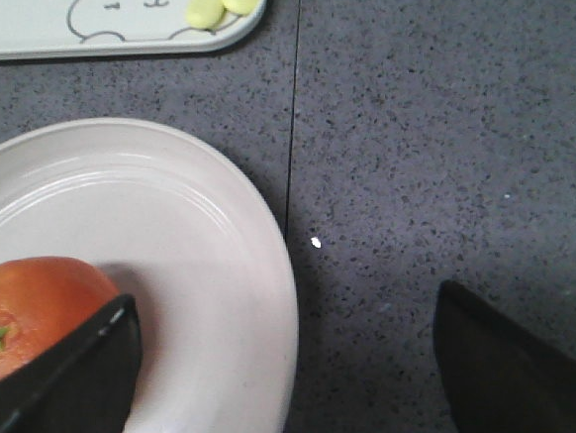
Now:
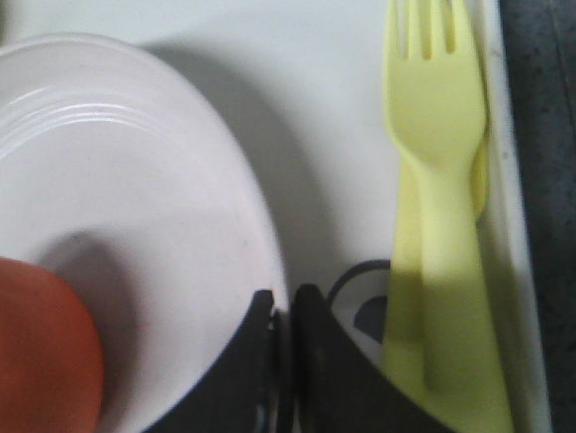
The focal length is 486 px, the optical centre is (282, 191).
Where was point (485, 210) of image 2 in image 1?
out of view
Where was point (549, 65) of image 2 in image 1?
out of view
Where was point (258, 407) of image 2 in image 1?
on the gripper
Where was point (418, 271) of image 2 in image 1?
out of view
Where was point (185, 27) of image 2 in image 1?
out of view
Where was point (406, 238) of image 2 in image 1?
out of view
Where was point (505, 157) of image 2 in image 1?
out of view
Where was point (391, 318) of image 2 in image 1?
out of view
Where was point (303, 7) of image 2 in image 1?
out of view
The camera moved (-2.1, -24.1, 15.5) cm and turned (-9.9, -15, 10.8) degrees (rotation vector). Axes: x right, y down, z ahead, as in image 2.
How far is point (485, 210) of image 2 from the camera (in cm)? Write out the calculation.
Same point in image 1: out of view, so can't triangulate
Depth by eye ≈ 11.5 cm
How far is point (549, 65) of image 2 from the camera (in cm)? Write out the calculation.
Same point in image 1: out of view, so can't triangulate
Depth by eye ≈ 12.7 cm
